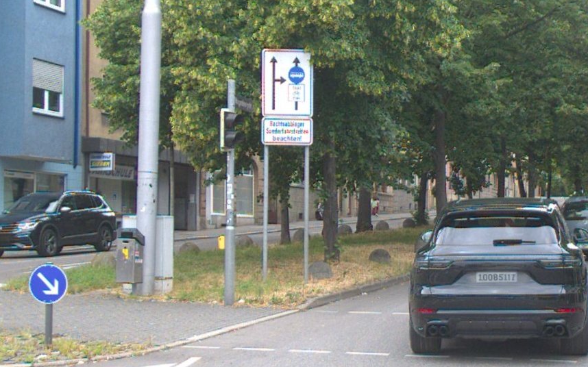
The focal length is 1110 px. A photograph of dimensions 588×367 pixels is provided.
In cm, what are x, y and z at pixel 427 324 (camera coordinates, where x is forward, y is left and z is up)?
(1115, -136, -137)

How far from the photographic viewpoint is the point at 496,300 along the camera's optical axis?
431 inches

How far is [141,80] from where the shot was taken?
2212 cm

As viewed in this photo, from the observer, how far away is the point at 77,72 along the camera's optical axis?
130 feet

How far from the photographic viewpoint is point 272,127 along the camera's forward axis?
63.8ft

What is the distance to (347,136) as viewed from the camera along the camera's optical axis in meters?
21.8

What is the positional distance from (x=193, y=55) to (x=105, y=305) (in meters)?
5.34

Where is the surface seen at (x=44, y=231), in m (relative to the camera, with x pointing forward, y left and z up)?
(28.99, 6.34, -1.19)

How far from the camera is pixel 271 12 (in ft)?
66.1

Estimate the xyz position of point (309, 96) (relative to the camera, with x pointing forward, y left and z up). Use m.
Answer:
(19.51, -0.28, 1.44)

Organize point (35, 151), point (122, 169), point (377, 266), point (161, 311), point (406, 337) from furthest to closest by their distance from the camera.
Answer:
point (122, 169), point (35, 151), point (377, 266), point (161, 311), point (406, 337)

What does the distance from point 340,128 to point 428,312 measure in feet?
34.8

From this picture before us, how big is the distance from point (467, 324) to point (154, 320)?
5900mm

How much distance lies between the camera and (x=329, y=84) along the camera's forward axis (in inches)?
848

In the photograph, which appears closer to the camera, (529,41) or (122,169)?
(529,41)

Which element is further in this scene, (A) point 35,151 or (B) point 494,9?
(A) point 35,151

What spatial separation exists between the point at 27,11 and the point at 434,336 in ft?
87.8

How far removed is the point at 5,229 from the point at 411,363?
64.6 feet

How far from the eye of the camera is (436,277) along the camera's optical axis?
11.2m

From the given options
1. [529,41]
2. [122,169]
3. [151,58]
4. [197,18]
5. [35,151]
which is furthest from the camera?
[122,169]

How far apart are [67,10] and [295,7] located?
20.0 meters

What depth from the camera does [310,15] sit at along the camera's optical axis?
19006mm

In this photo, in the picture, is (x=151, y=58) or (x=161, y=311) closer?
(x=161, y=311)
